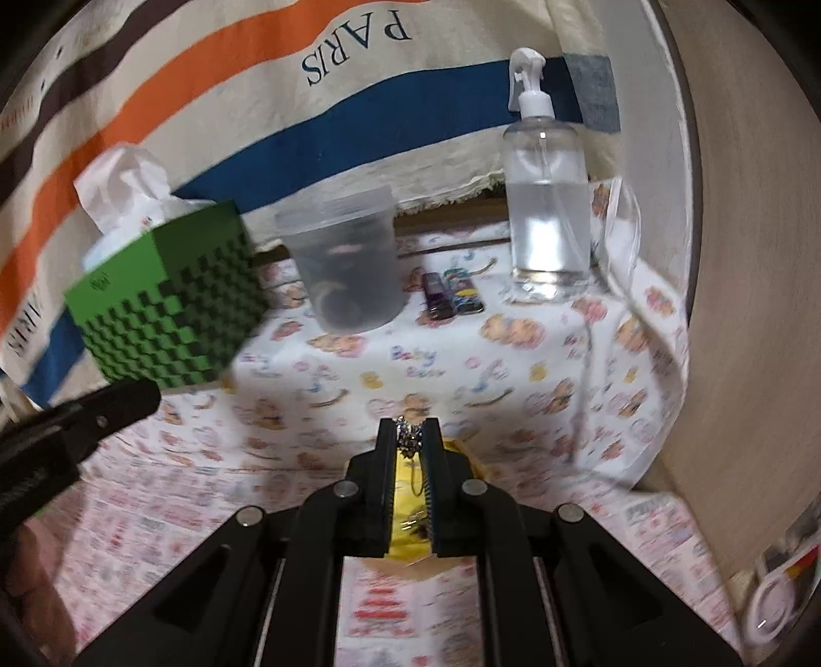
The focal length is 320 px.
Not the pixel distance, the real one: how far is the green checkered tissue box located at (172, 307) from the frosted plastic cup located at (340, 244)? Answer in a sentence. In the real scene, the green checkered tissue box located at (172, 307) and the frosted plastic cup located at (340, 244) are separated by 135 millimetres, point to point.
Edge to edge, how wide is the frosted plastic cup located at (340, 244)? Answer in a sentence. The breadth of the frosted plastic cup located at (340, 244) is about 74 millimetres.
